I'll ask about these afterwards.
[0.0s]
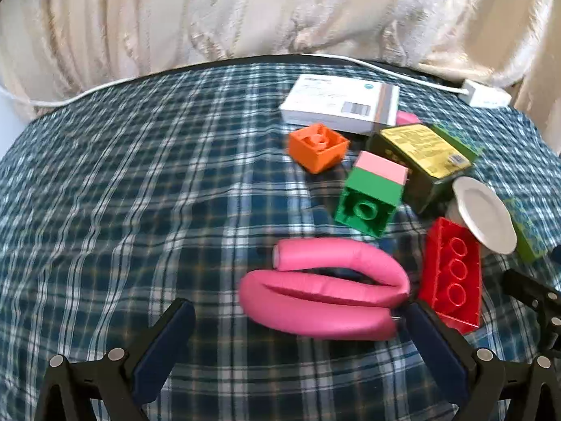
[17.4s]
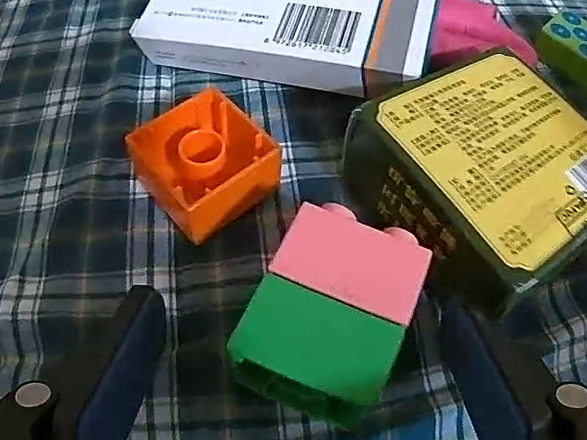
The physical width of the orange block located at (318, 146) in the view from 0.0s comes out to 1.7 inches.
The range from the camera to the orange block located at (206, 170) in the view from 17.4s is 5.2 inches.
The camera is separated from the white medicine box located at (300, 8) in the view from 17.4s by 6.3 inches.
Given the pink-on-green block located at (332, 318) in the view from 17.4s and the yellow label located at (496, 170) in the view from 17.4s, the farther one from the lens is the yellow label.
